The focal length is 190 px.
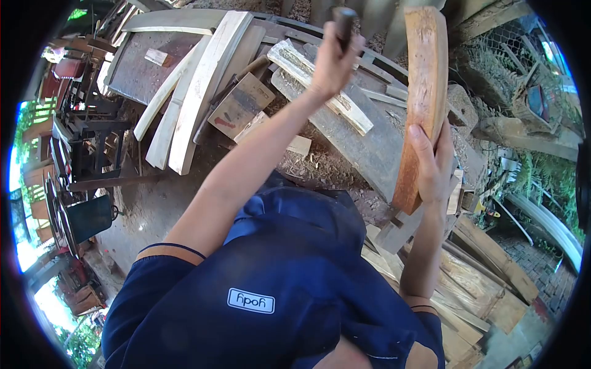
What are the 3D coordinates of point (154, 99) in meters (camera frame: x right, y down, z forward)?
(-0.603, -0.355, 0.542)

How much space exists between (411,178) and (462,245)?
49.23 inches

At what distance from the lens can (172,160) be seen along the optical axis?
0.591 metres

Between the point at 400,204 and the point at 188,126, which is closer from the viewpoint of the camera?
the point at 400,204

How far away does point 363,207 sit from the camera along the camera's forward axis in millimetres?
626

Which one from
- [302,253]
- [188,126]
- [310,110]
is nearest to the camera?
[302,253]

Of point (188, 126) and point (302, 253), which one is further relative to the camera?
point (188, 126)

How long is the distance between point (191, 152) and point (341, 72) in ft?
1.841

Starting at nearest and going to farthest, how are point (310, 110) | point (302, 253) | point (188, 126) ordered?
point (302, 253) < point (310, 110) < point (188, 126)

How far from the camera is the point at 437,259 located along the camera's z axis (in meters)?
0.235

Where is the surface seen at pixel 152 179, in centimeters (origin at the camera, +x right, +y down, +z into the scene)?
(-130.8, -6.3, 128.5)

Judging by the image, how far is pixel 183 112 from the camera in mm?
531

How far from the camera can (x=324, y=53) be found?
0.221 m

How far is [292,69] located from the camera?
39.0cm

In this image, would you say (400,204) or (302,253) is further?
(400,204)

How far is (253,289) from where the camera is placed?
0.134m

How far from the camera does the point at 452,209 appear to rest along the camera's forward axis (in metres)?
0.558

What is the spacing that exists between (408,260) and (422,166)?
197 millimetres

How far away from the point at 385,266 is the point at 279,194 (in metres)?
0.974

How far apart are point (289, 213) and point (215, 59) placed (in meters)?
0.514

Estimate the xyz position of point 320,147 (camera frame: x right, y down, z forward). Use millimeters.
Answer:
(59, -120, 584)

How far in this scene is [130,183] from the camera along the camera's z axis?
127.1 centimetres

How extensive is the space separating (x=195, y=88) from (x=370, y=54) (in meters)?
0.643
